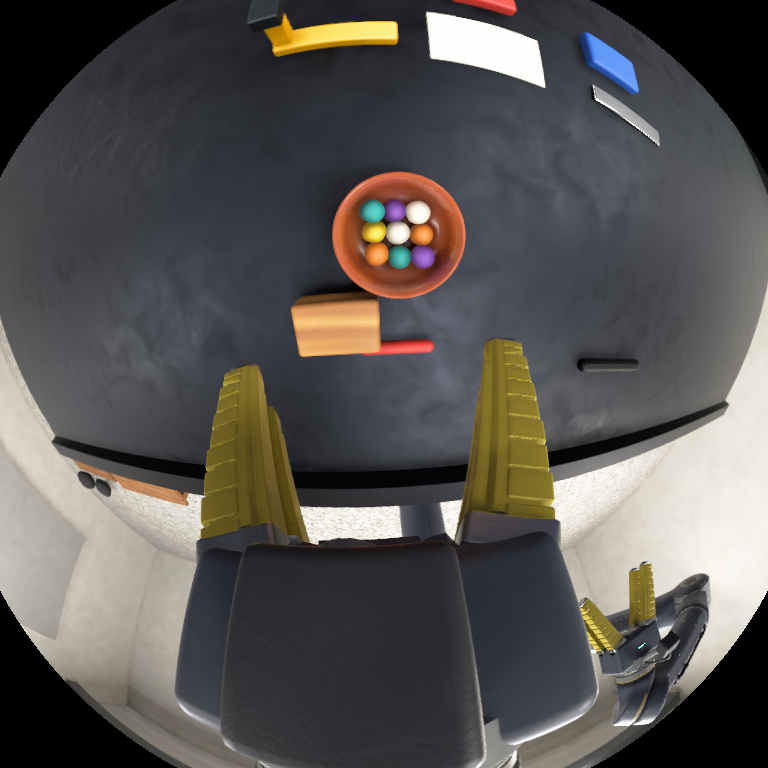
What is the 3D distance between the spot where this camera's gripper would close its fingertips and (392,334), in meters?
0.174

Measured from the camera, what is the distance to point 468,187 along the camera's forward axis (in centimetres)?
21.2

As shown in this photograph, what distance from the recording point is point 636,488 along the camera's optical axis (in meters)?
2.983

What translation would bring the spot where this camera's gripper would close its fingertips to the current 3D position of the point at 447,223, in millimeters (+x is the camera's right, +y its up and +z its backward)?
(68, 153, -70)

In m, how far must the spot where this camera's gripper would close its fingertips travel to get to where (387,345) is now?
0.163

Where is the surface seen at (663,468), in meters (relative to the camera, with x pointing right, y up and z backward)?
(4.681, -1.415, -2.425)

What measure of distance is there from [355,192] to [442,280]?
0.114m

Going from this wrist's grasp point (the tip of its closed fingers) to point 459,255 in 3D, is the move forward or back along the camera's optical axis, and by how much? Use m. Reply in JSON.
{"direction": "forward", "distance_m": 0.070}

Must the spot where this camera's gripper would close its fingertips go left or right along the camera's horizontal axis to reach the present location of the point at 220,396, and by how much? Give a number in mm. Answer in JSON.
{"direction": "left", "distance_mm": 71}

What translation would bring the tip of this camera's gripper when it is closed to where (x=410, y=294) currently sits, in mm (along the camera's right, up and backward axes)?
(31, 83, -91)

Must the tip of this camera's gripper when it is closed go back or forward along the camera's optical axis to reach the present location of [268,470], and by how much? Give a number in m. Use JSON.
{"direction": "back", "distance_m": 0.068}

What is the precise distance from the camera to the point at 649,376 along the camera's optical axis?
0.371m

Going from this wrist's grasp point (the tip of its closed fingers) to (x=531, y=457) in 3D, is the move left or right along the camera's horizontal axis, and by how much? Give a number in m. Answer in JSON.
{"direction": "right", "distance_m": 0.049}

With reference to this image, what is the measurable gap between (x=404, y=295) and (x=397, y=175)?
113 mm

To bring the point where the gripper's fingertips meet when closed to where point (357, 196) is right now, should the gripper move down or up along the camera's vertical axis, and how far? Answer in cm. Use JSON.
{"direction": "up", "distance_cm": 16.4}

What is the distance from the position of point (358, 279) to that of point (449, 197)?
11.3 centimetres

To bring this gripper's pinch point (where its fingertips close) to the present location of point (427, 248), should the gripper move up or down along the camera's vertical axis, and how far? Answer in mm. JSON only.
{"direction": "up", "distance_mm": 127}

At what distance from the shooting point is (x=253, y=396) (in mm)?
108

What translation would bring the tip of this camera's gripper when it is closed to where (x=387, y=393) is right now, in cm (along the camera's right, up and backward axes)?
(1.1, -1.5, -21.4)

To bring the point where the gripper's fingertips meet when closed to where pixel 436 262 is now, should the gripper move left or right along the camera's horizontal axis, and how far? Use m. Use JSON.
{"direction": "right", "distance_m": 0.059}
